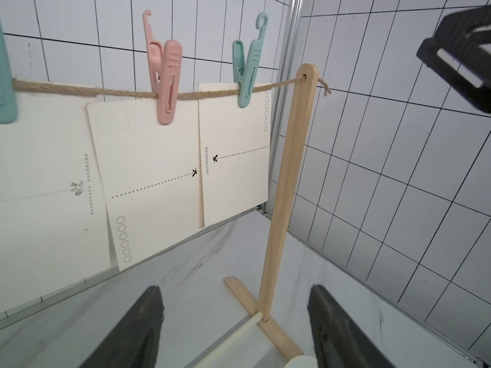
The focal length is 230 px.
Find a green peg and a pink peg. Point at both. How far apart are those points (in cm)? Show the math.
Green peg: pixel (247, 68), depth ≈ 22.5 cm
Pink peg: pixel (165, 79), depth ≈ 17.2 cm
Gap across the image ≈ 7.2 cm
Depth gap = 22.5 − 17.2 = 5.3 cm
Straight-line distance = √(gap across the image² + depth gap²) = √(7.2² + 5.3²) = 8.9 cm
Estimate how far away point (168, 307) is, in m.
0.461
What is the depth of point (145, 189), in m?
0.198
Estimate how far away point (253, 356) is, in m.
0.405
